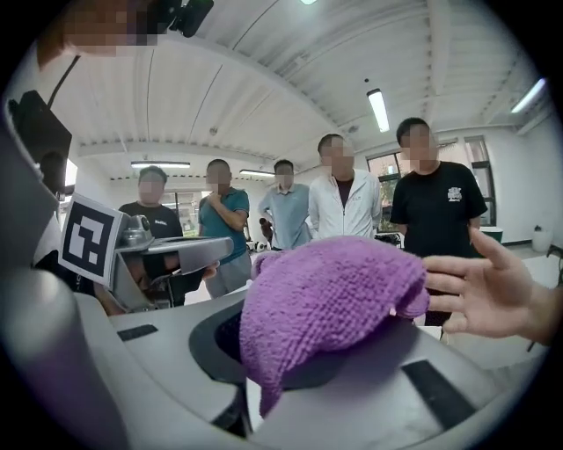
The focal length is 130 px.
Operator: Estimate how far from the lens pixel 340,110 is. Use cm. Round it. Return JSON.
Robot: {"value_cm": 159}
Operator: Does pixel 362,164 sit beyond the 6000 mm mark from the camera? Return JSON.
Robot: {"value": false}
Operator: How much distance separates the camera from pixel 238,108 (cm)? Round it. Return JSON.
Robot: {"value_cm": 143}
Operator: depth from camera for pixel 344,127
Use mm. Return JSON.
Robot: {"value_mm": 1989}
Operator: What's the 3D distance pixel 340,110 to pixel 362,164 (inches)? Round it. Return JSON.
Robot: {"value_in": 70}
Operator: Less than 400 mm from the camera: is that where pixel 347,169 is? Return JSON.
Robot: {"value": false}
